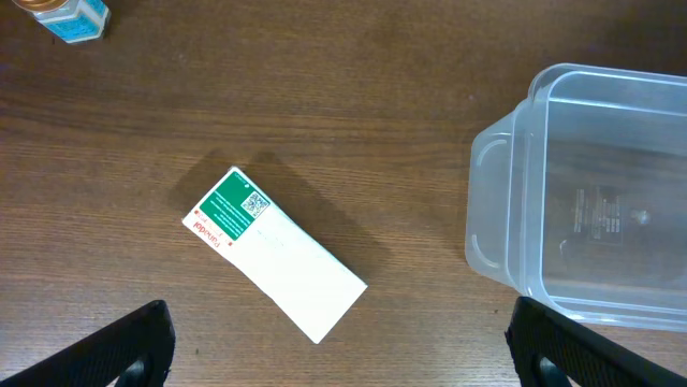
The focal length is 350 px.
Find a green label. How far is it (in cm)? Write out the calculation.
Location: (234, 204)
Endpoints: (217, 223), (251, 186)
Span in pixels = √((251 - 217)² + (223 - 186)²) = 50 px
Actual span ≈ 3.3 cm
Distance from the camera = focal length · actual span / span in pixels = 350 · 3.3 / 50 = 23.1 cm
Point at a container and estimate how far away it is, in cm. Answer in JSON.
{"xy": [75, 17], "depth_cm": 23.2}
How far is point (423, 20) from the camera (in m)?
0.285
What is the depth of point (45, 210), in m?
0.246
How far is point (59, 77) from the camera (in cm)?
25.6
